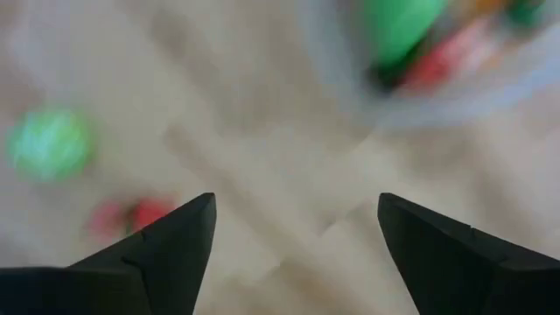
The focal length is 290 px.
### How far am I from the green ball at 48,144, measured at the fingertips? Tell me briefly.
approx 20.4cm

